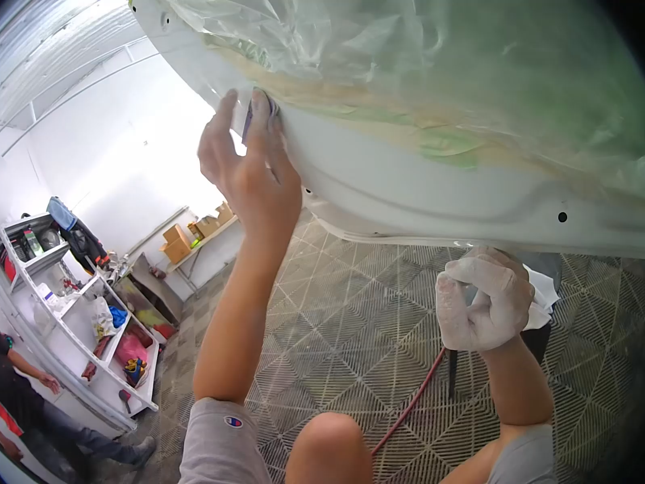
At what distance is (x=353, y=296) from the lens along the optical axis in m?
1.277

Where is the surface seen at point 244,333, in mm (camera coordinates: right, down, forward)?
(-86, 102, 252)

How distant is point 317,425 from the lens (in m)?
0.336

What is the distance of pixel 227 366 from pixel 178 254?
242.7cm

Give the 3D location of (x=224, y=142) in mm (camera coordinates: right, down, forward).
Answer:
(-86, -89, 194)

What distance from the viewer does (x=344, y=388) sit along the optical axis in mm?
848

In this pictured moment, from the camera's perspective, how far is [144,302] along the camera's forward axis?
69.11 inches

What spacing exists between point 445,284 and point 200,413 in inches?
11.36

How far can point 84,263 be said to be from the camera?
1.496m

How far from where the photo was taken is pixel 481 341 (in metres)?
0.151

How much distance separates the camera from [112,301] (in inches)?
66.62

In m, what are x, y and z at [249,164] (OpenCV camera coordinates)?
(-0.062, -0.066, 0.197)

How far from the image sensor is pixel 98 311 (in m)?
1.266

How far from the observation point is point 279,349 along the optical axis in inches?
46.89

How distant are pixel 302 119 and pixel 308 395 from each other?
101.9cm
